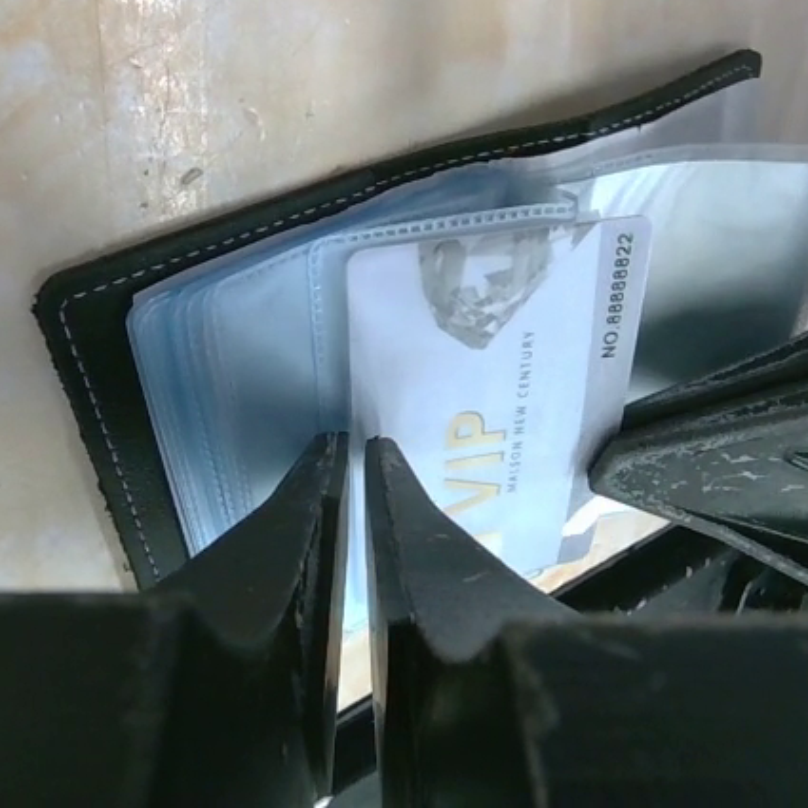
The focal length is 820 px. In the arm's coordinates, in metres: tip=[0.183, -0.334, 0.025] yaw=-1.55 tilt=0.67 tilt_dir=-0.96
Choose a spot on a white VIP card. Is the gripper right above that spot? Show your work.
White VIP card: at (500, 394)
Spot straight below the gripper: (346, 457)
Error right in the image ~ 0.030 m
Error up in the image ~ 0.007 m
Image right, in the arm's axes = (cos(yaw), sin(yaw)) = (cos(-1.55), sin(-1.55)) = (0.021, -1.000)
Image up, in the arm's axes = (-sin(yaw), cos(yaw)) = (1.000, 0.021)
Move = error right * image right + error up * image up = 0.030 * (0.021, -1.000) + 0.007 * (1.000, 0.021) = (0.008, -0.030) m
Goal = tip + move = (0.183, -0.334) + (0.008, -0.030) = (0.191, -0.364) m
Distance to move = sqrt(0.008**2 + (-0.030)**2) = 0.031 m
Lined up (within 0.02 m)? 0.031 >= 0.02, so no
